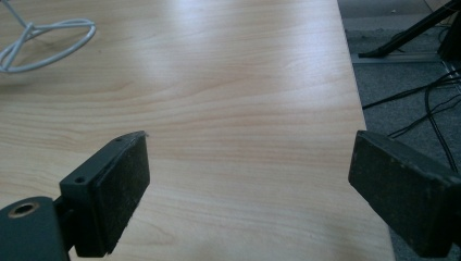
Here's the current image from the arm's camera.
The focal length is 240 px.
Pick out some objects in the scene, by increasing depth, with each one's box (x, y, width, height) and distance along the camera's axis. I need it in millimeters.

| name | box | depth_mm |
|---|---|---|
| black cable | [424, 87, 34, 86] | 808 |
| black cable | [388, 95, 73, 43] | 911 |
| black cable | [362, 69, 99, 41] | 1023 |
| black metal stand leg | [359, 0, 102, 58] | 1039 |

